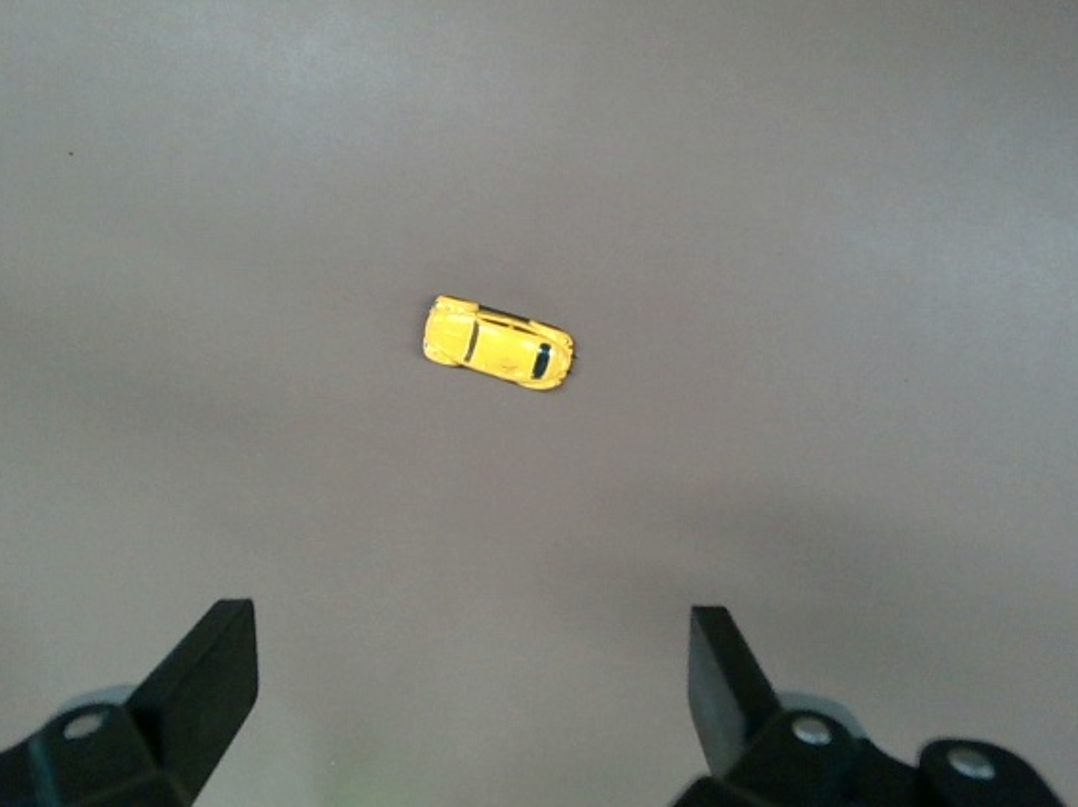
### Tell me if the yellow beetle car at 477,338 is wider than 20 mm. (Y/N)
Y

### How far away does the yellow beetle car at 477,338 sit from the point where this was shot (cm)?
approx. 51.2 cm

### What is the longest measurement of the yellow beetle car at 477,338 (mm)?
approx. 107 mm

